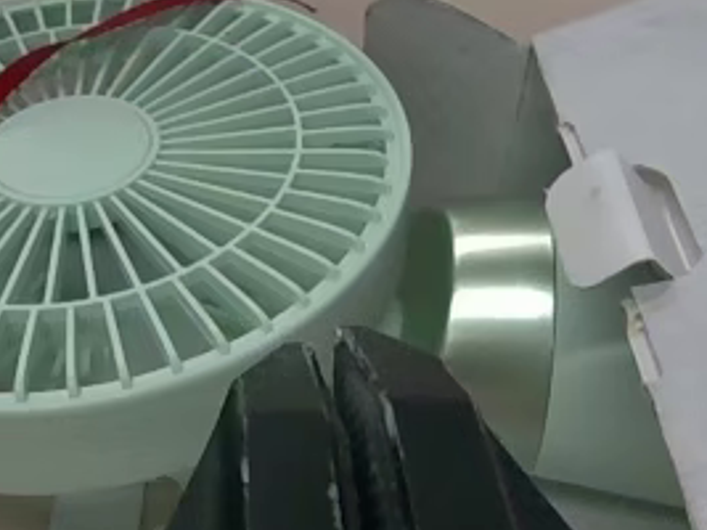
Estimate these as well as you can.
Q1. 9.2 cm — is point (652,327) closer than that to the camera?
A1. No.

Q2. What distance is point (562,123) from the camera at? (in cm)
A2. 22.2

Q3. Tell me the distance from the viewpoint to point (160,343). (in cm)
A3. 18.1

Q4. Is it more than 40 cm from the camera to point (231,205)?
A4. No.

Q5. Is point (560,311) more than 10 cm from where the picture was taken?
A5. Yes.

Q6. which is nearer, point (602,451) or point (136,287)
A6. point (136,287)

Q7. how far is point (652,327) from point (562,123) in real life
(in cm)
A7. 6.0

